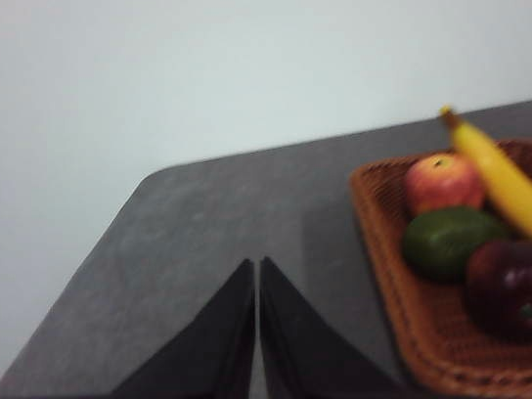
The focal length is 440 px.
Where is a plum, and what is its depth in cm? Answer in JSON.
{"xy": [514, 287], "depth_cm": 27.7}
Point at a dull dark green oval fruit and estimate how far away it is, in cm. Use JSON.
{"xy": [446, 241], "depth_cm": 34.0}
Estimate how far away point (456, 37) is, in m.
0.696
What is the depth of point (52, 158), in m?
0.789
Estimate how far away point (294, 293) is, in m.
0.100
